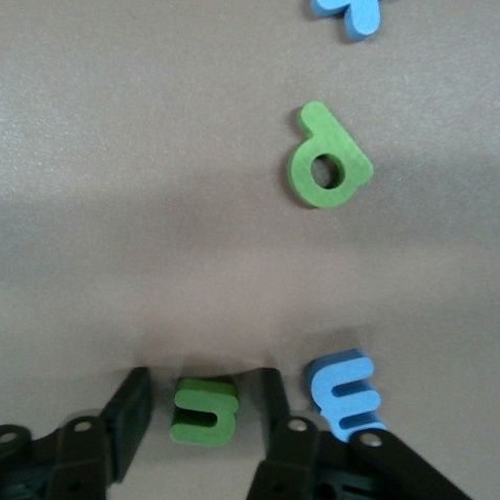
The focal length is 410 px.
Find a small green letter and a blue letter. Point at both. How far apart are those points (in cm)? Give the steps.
Small green letter: at (203, 411), depth ≈ 15.5 cm
Blue letter: at (342, 391), depth ≈ 15.0 cm
Difference across the image ≈ 5.3 cm
Depth difference = 15.5 - 15.0 = 0.5 cm
Straight-line distance = √(difference across the image² + depth difference²) = √(5.3² + 0.5²) = 5.3 cm
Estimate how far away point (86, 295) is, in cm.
14.6
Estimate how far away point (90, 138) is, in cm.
13.6
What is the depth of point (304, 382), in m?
0.15
